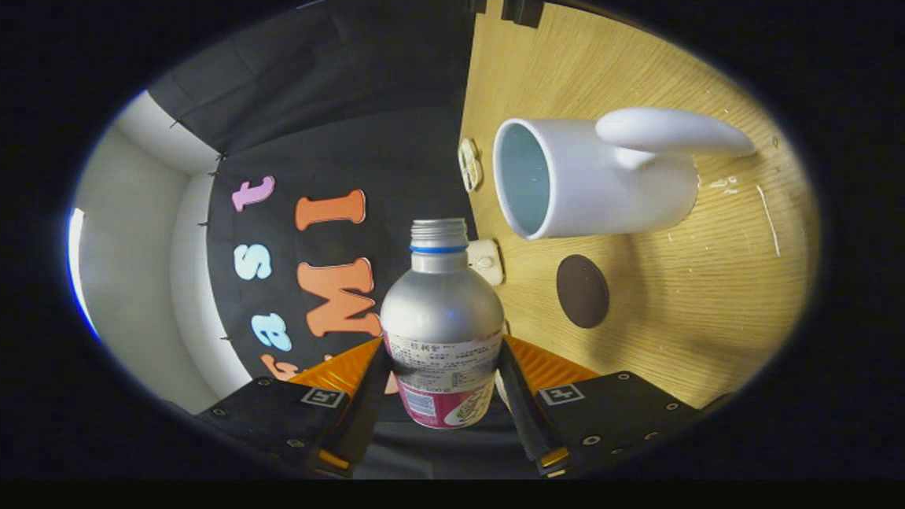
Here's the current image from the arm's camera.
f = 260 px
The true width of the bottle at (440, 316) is 57 millimetres.
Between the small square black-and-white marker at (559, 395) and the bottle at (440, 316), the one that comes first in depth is the small square black-and-white marker.
